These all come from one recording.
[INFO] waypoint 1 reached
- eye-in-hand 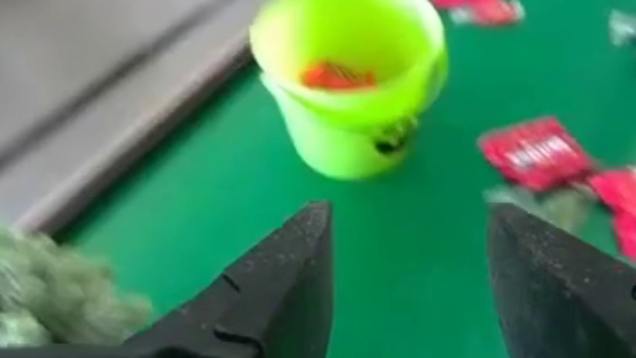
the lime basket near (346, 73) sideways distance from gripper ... 24mm left
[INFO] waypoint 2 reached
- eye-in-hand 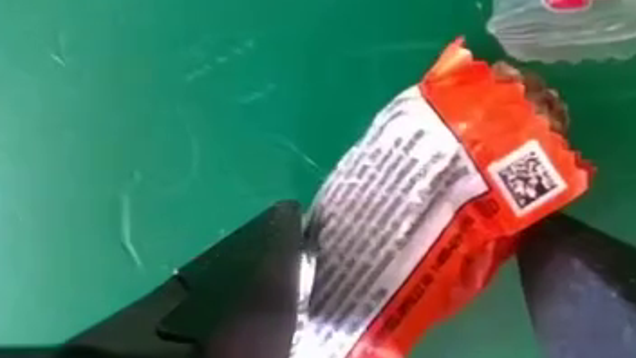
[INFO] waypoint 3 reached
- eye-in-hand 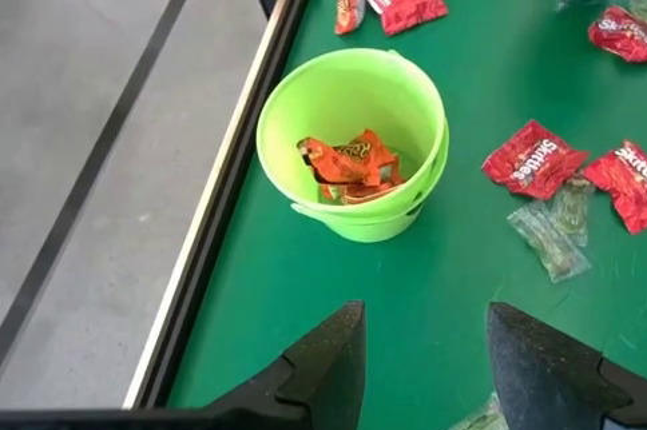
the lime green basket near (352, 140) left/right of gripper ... left
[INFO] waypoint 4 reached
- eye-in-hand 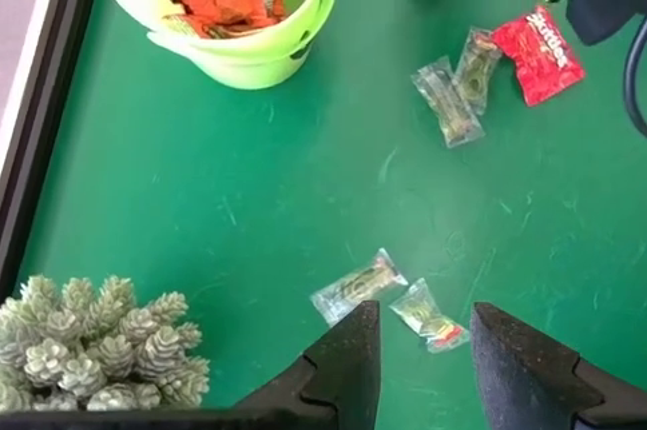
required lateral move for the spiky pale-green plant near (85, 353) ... left
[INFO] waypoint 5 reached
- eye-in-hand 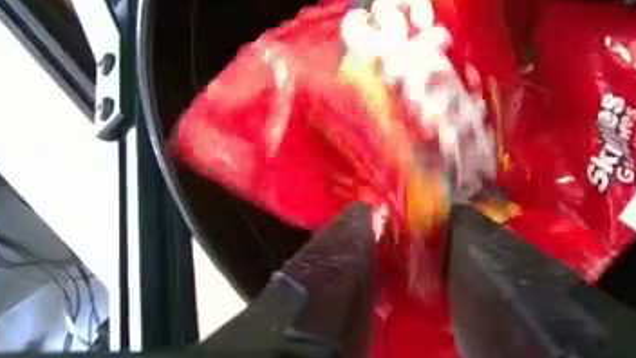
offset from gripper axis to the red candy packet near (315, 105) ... 18mm left / 23mm up
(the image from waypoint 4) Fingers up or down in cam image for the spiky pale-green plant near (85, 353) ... down
